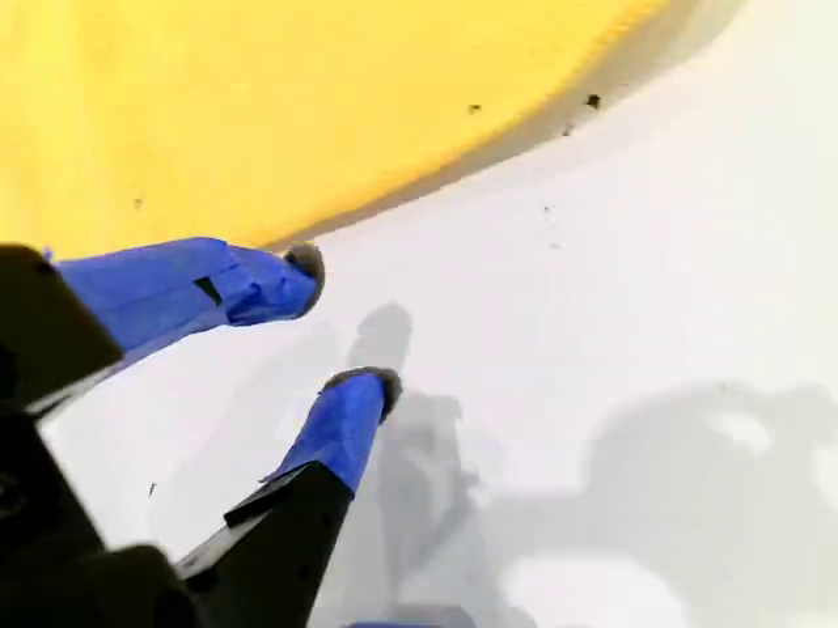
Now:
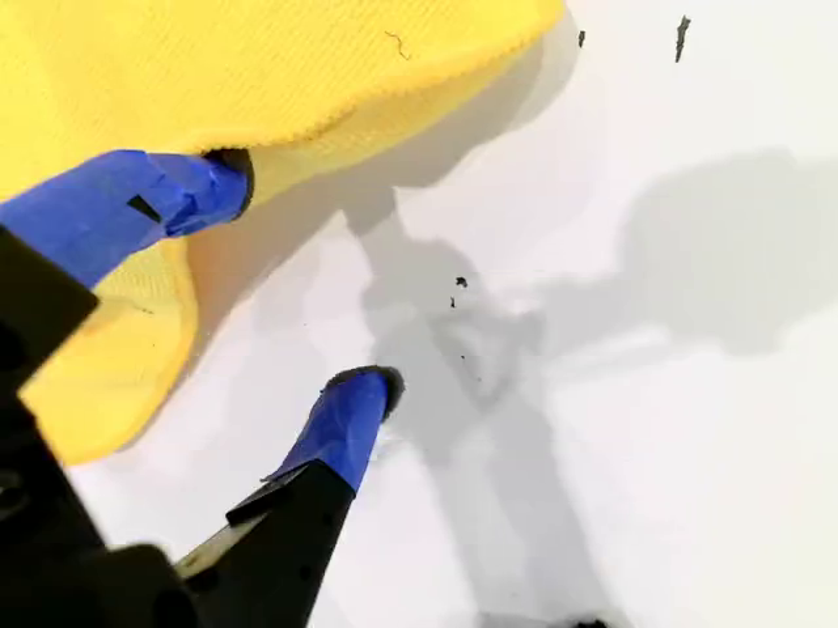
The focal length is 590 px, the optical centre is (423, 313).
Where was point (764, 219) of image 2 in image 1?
out of view
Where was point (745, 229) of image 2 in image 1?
out of view
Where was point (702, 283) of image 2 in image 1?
out of view
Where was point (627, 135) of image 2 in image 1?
out of view
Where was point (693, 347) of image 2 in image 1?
out of view
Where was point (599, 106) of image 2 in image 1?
out of view
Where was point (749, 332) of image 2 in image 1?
out of view
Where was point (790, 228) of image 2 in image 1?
out of view
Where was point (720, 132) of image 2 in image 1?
out of view
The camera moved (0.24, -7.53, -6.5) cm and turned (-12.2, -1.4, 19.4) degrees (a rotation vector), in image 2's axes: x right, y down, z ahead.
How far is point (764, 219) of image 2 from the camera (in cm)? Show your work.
In image 1: out of view, so can't triangulate
Depth by eye ≈ 15.1 cm
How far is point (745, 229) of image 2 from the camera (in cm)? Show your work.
In image 1: out of view, so can't triangulate
Depth by eye ≈ 15.3 cm
